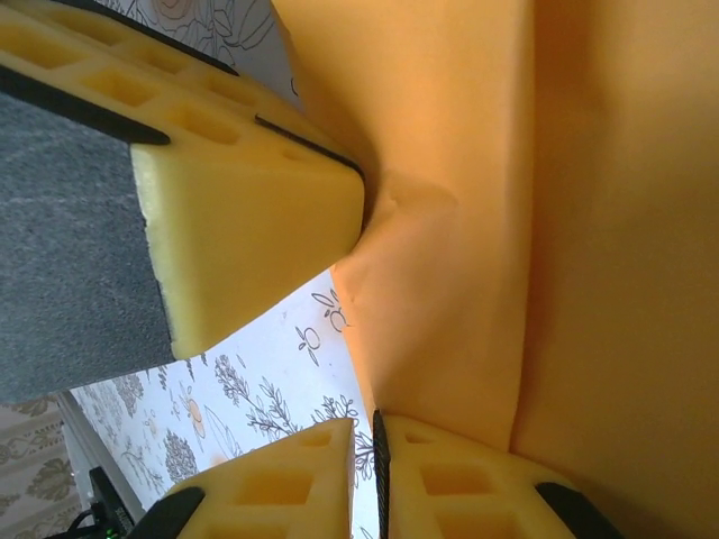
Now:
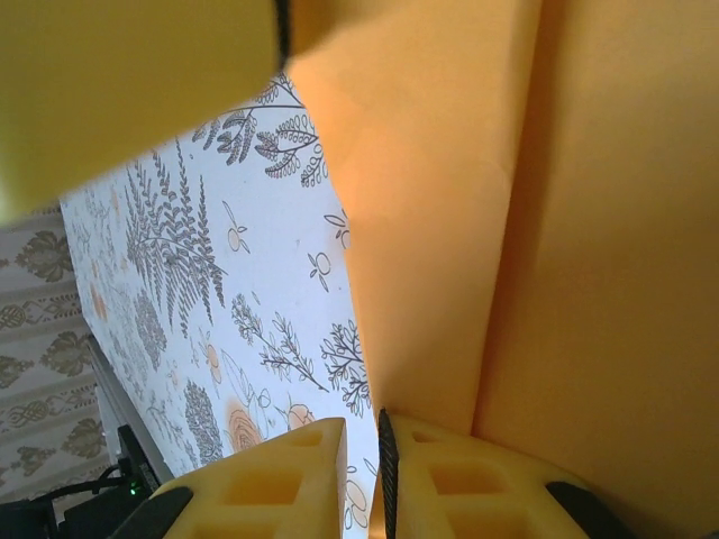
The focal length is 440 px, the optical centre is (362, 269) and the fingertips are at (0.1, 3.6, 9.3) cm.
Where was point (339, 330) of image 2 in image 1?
[331, 403]
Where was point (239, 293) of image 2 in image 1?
[223, 354]
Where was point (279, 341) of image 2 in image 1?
[267, 406]
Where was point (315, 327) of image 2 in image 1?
[305, 396]
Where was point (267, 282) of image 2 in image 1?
[254, 348]
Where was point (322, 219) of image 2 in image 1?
[310, 297]
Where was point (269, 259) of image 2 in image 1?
[254, 328]
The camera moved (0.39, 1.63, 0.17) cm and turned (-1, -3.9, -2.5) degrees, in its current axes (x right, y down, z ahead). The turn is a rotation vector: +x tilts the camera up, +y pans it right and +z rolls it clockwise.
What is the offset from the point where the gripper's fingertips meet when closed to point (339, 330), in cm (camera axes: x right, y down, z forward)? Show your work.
Match in image 1: (331, 403)
Lens distortion: small
Without the rotation = (331, 403) rotated by (1, 3.9, 2.5) degrees = (355, 393)
Disparity in y = 393 − 330 = 63 px
Pixels from centre = 393 − 269 = 124 px
Depth = (focal length × move down − pixels from centre × move ahead) / disparity = (440 × 1.63 − 124 × 0.17) / 63 = (717.2 − 21.08) / 63 = 696.12 / 63 = 11.0 cm
Right of the camera = (x − centre x) × depth / focal length = (339 − 362) × 11.0 / 440 = -0.6 cm
Down from the camera = (y − centre y) × depth / focal length = (330 − 269) × 11.0 / 440 = 1.5 cm
Offset = (right, down, depth) − fingertips = (-0.6, 1.5, 11.0) − (0.1, 3.6, 9.3) = (-0.7, -2.1, 1.7) cm
Is that point where the fingertips would close? no
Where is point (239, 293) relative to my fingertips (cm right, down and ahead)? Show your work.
Match in image 1: (223, 354)
Lens distortion: small
Without the rotation = (223, 354) rotated by (1, 3.9, 2.5) degrees = (252, 339)
Disparity in y = 339 − 293 = 46 px
Pixels from centre = 339 − 269 = 70 px
Depth = (focal length × move down − pixels from centre × move ahead) / disparity = (440 × 1.63 − 70 × 0.17) / 46 = (717.2 − 11.9) / 46 = 705.3 / 46 = 15.3 cm
Right of the camera = (x − centre x) × depth / focal length = (239 − 362) × 15.3 / 440 = -4.3 cm
Down from the camera = (y − centre y) × depth / focal length = (293 − 269) × 15.3 / 440 = 0.8 cm
Offset = (right, down, depth) − fingertips = (-4.3, 0.8, 15.3) − (0.1, 3.6, 9.3) = (-4.4, -2.8, 6.0) cm
Is that point where the fingertips would close? no
